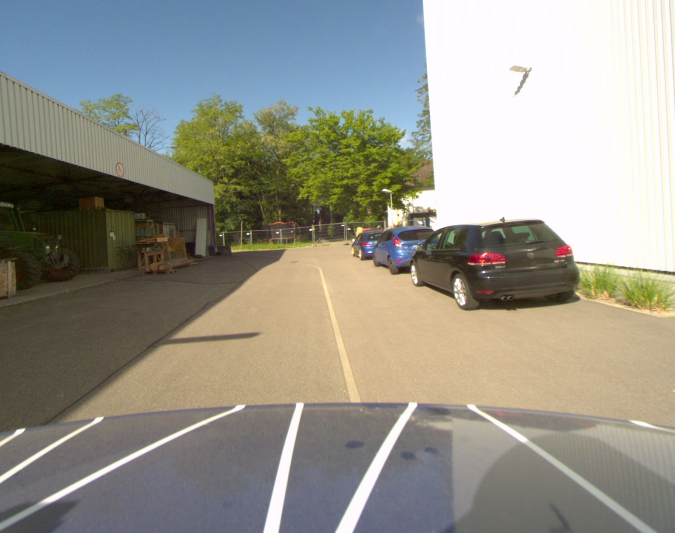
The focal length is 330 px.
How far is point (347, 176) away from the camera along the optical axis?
34252mm

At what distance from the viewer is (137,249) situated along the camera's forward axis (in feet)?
48.7

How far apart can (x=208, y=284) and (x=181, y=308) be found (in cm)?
355

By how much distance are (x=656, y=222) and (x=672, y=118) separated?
2.01m

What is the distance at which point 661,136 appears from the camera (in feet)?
23.6

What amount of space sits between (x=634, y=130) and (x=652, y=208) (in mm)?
1709

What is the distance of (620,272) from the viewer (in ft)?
27.9

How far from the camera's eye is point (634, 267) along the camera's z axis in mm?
8146

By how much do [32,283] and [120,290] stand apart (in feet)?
8.26

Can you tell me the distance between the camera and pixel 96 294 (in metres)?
9.37

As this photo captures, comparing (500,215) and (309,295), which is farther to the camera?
(500,215)

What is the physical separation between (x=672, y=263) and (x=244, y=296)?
913cm

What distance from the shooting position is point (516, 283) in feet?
17.5

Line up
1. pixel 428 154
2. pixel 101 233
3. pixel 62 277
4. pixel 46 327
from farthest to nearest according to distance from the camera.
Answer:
pixel 428 154, pixel 101 233, pixel 62 277, pixel 46 327

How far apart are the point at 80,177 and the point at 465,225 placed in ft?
65.0

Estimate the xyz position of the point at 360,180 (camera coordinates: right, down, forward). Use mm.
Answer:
(2028, -8571, 32847)

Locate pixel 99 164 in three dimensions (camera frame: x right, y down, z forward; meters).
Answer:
(-8.31, -3.53, 10.45)

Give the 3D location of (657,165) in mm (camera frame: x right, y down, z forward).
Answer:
(6322, -2061, 7317)

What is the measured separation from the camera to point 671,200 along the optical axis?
721 cm

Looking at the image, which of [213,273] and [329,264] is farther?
[329,264]

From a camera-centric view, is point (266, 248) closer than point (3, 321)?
No

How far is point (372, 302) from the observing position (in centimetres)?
794

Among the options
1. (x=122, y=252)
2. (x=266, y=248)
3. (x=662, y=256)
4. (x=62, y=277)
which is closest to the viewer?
(x=662, y=256)
